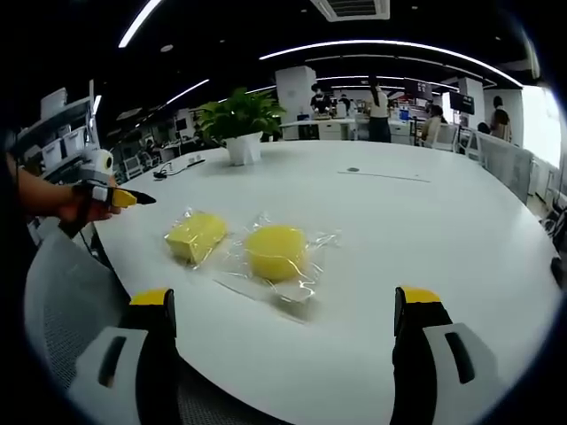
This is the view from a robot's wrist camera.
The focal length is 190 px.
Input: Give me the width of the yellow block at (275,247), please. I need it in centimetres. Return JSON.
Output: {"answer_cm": 7.0}
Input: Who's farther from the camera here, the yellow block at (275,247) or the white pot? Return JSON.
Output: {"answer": "white pot"}
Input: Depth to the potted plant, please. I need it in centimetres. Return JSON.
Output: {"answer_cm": 65.5}
